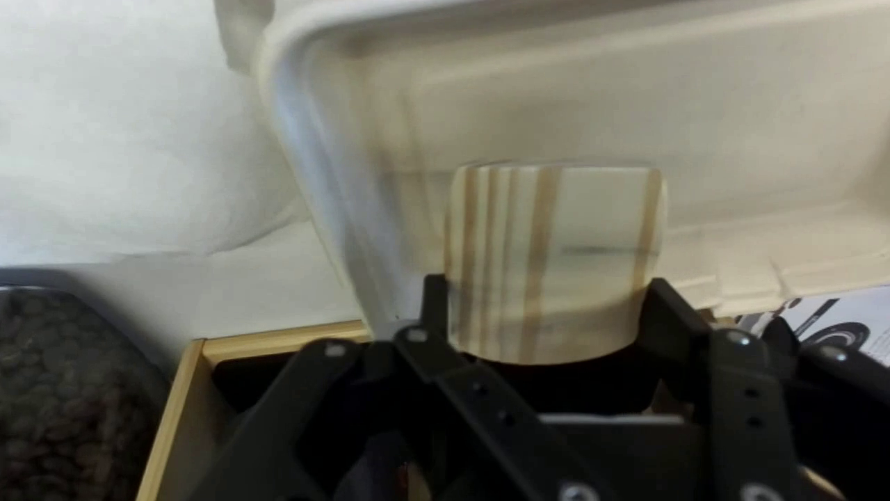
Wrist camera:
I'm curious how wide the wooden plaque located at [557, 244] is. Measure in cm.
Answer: 6.5
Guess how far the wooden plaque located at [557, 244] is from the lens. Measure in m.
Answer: 0.155
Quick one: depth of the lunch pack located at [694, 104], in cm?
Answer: 18.5
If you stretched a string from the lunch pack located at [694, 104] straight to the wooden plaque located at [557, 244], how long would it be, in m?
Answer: 0.082
